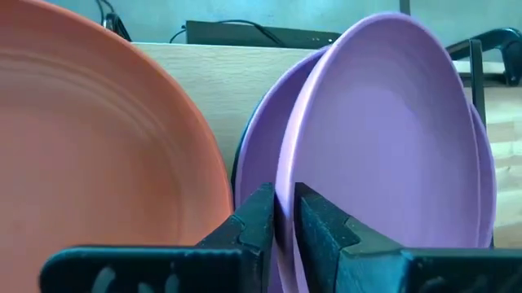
Relative to where the gripper currently aims, the purple plates located at (391, 138) lies 7.3cm to the right and 0.4cm up.
In the pointing direction, the distance still to close between the jaws and the purple plates located at (391, 138) is 6.5cm.
